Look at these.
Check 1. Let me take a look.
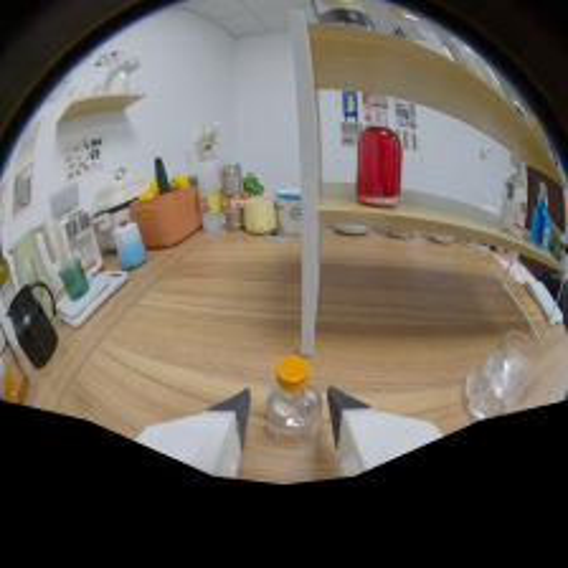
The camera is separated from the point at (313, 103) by 11 centimeters.
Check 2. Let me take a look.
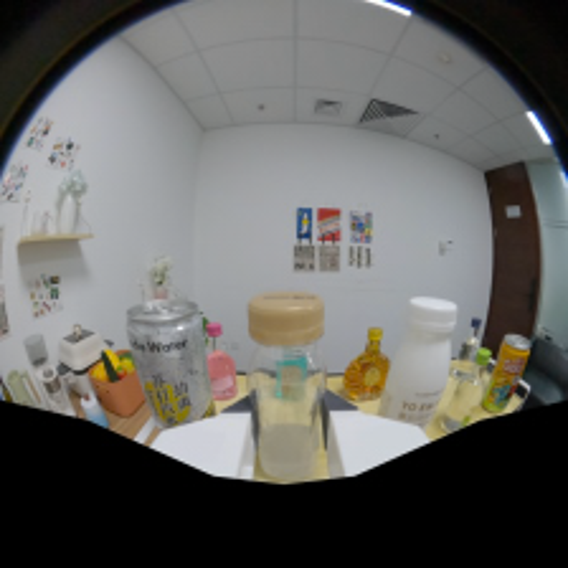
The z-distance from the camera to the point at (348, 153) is 178 centimeters.
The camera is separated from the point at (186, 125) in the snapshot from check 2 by 139 centimeters.
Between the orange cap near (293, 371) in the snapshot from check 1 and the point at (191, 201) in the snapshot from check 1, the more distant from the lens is the point at (191, 201) in the snapshot from check 1.
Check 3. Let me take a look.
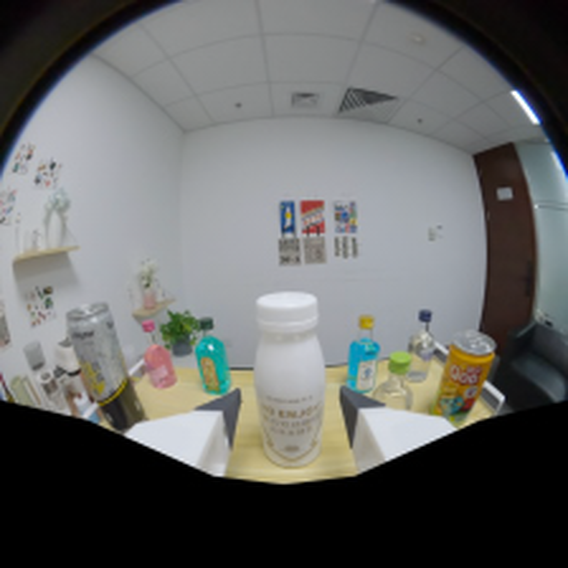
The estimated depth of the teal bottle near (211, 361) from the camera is 25 centimeters.
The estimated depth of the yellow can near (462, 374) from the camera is 14 centimeters.
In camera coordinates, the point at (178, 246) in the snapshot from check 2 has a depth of 164 centimeters.
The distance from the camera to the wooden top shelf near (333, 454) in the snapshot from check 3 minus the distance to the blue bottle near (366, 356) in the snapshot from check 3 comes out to -8 centimeters.
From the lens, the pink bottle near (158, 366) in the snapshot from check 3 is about 25 centimeters away.
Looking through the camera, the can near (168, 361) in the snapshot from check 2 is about 11 centimeters away.
